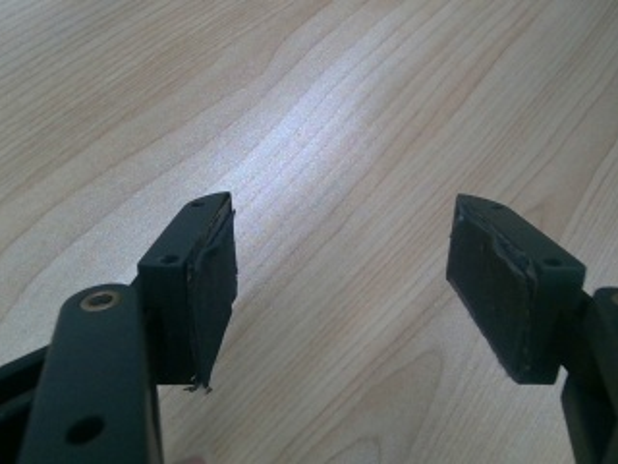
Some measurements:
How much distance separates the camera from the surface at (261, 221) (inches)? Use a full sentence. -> The camera is separated from the surface at (261, 221) by 6.0 in.
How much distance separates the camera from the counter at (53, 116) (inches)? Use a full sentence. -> The camera is separated from the counter at (53, 116) by 6.0 in.
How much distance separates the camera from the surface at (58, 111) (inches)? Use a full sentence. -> The camera is separated from the surface at (58, 111) by 6.1 in.
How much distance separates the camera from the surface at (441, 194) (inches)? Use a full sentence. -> The camera is separated from the surface at (441, 194) by 6.6 in.
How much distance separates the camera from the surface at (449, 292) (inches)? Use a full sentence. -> The camera is separated from the surface at (449, 292) by 6.1 in.
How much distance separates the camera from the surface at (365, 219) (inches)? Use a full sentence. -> The camera is separated from the surface at (365, 219) by 6.3 in.
